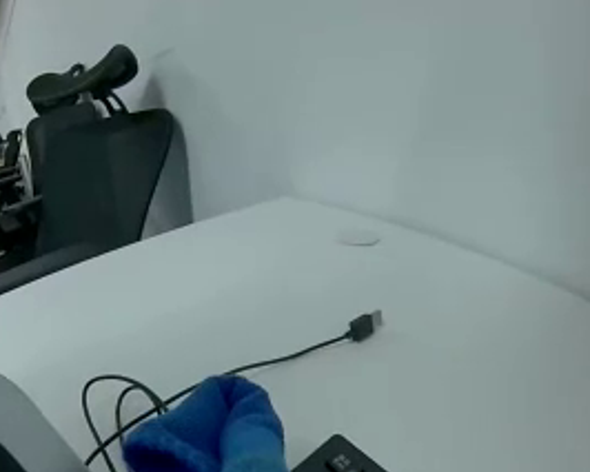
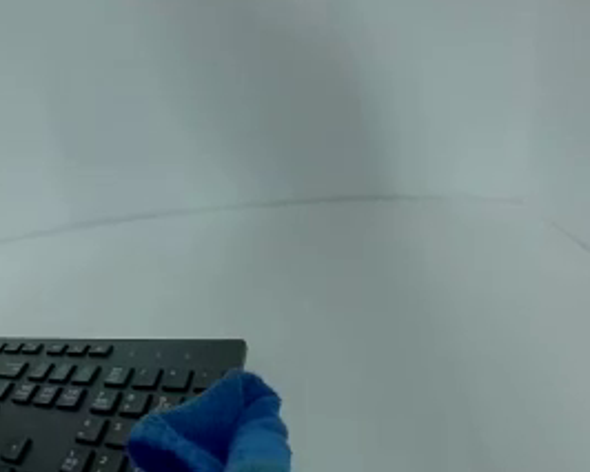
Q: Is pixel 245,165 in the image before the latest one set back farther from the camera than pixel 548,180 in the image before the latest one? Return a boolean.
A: True
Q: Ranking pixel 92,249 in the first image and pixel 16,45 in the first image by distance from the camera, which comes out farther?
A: Pixel 16,45 in the first image.
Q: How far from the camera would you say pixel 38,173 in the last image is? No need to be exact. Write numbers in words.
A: Fifty centimetres.
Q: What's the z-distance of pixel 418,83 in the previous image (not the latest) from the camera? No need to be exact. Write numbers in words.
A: Forty-one centimetres.
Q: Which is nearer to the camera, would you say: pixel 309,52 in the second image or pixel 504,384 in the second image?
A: Pixel 504,384 in the second image.
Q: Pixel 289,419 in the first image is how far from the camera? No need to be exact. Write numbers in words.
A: Eighteen centimetres.
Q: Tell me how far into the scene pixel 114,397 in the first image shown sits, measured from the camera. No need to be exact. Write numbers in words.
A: Nineteen centimetres.
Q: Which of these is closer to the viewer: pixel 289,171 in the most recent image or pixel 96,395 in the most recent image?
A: Pixel 96,395 in the most recent image.
